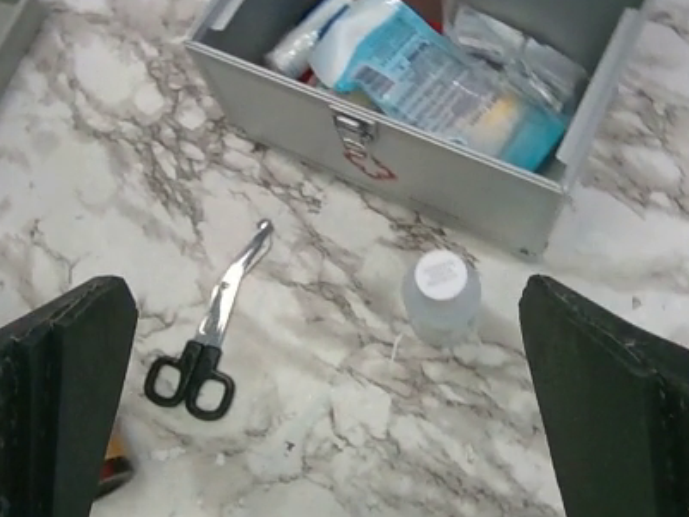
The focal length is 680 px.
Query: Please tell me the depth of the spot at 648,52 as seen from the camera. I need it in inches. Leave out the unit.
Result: 19.7
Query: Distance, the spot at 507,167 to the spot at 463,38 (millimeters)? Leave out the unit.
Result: 141
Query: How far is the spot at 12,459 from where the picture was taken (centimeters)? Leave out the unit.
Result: 9.9
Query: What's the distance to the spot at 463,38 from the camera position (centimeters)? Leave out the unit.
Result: 45.5
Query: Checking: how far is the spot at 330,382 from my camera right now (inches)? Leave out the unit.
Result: 17.9
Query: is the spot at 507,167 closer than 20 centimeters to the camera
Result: no
